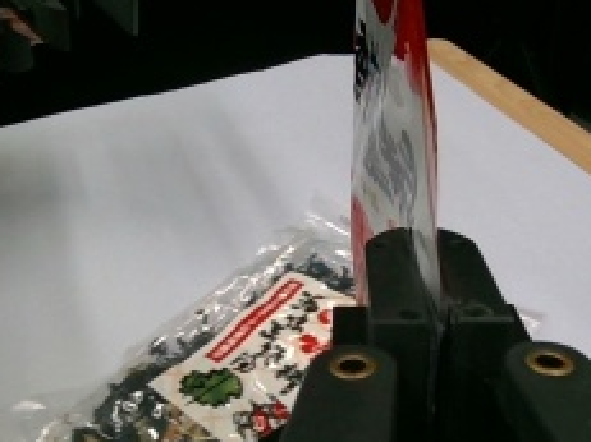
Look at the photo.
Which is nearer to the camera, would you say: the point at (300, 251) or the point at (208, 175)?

It looks like the point at (300, 251) is nearer.

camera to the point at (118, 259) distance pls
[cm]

I'd estimate 44 cm.

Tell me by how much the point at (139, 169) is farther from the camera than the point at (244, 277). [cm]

About 13 cm.

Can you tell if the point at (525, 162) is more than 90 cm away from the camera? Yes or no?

No

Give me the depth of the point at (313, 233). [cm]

42 cm from the camera.

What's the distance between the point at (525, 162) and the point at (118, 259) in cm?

That's roughly 35 cm.

